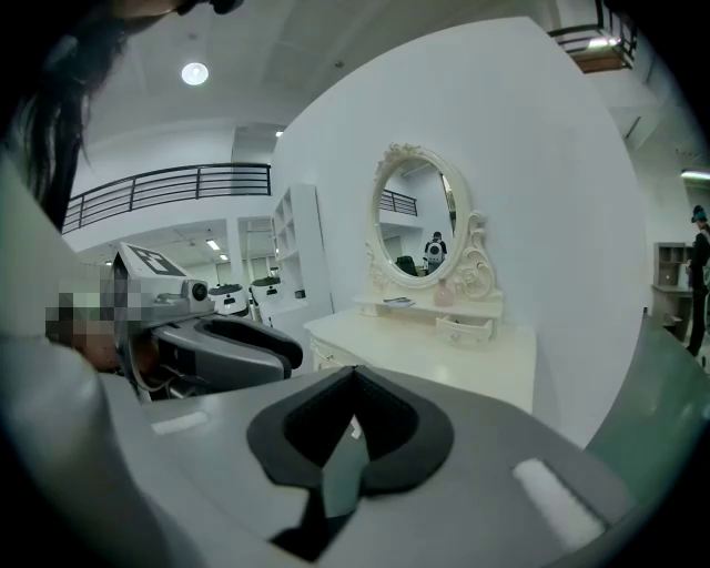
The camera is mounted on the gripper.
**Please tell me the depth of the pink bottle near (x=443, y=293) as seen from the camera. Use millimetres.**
582 millimetres.

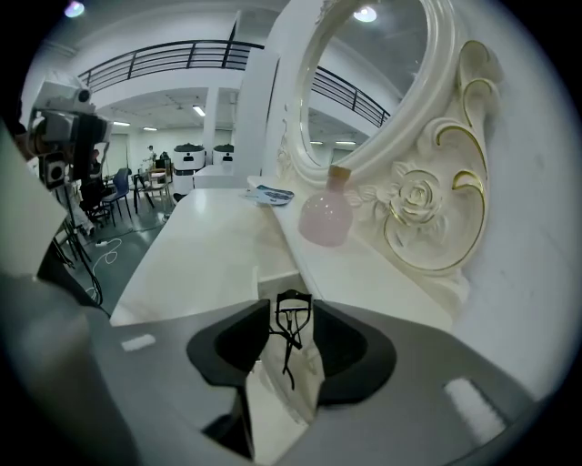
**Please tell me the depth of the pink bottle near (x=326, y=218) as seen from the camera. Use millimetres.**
179 millimetres.

